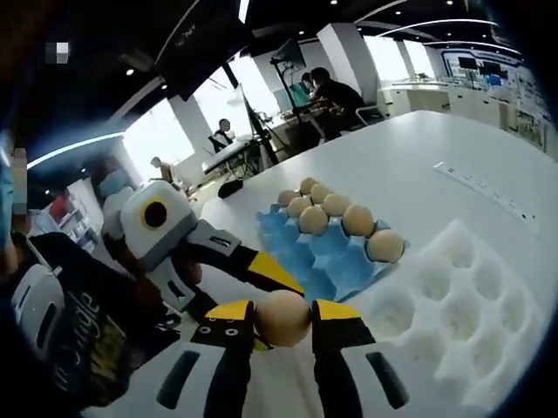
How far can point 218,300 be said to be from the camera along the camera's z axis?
266 mm

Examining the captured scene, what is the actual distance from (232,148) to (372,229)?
0.758 metres

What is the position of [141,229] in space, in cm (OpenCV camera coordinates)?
(-12.1, 1.2, 12.6)

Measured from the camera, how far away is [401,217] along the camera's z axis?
0.246 meters

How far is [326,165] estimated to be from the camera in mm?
506

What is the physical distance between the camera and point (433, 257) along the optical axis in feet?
0.463

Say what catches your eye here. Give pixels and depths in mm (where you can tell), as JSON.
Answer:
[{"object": "blue egg tray", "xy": [336, 261], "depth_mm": 200}, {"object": "white tray", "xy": [463, 304]}]

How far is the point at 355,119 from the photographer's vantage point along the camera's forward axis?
1.801 meters

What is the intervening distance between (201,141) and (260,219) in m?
4.583

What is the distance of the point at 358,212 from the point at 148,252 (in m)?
0.237

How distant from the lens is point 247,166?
245.8cm

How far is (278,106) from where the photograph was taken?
3899 mm

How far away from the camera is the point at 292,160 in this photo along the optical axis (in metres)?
0.656

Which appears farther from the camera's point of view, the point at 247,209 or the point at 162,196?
the point at 247,209

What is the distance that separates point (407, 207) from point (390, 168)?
152 millimetres

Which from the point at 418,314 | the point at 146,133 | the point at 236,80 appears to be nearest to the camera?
the point at 418,314

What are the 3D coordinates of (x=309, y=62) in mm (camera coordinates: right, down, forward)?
(708, -3909, 3423)

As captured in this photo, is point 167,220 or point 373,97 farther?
point 373,97
